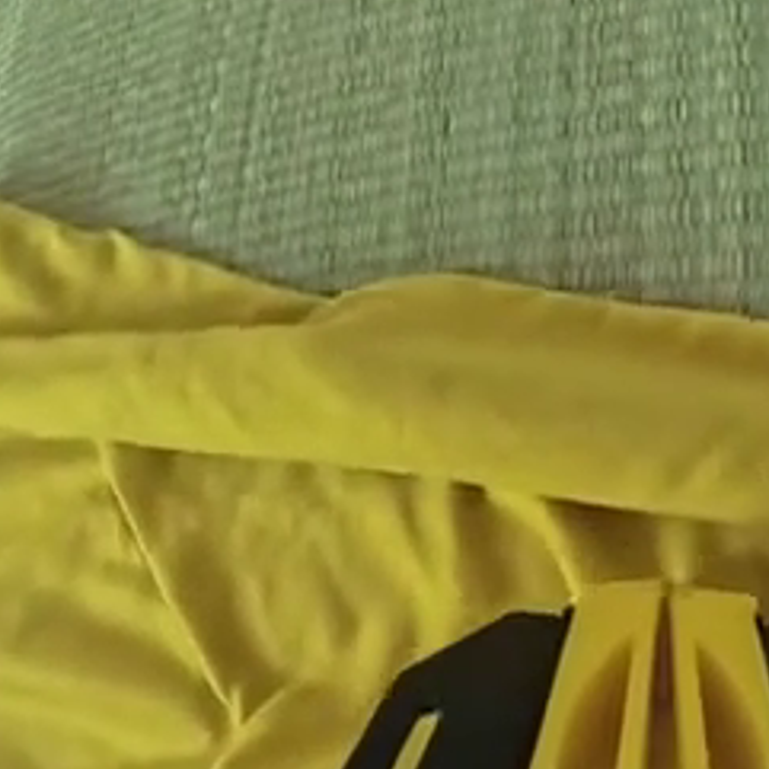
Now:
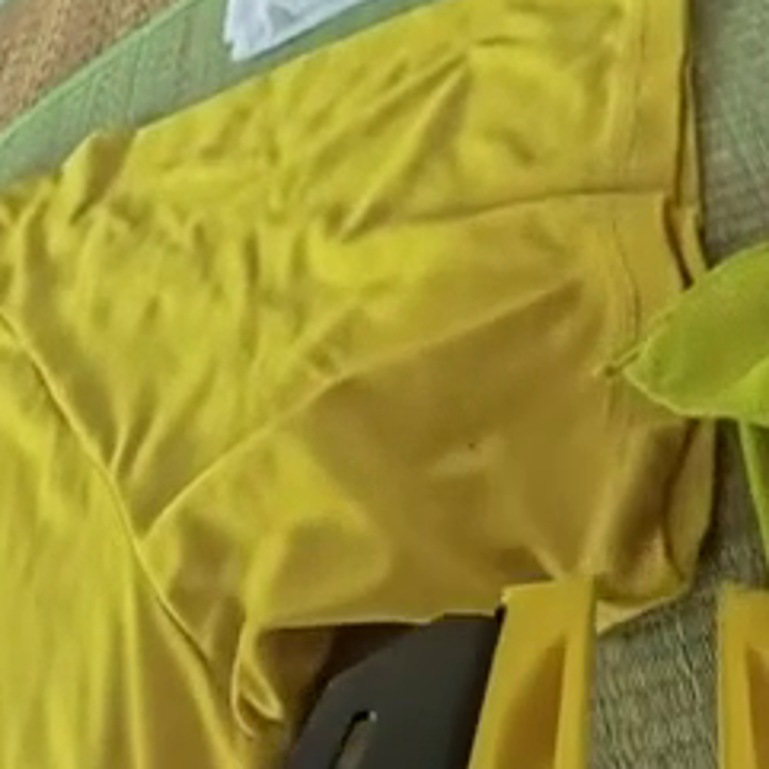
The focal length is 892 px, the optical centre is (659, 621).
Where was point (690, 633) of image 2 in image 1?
out of view
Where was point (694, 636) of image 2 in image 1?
out of view
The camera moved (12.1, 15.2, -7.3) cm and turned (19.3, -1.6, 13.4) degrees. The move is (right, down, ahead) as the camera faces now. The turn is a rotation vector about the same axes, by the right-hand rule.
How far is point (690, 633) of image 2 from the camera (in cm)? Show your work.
Match in image 1: out of view, so can't triangulate
Estimated depth ≈ 22.2 cm
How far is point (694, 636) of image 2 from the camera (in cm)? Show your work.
Match in image 1: out of view, so can't triangulate
Estimated depth ≈ 22.2 cm
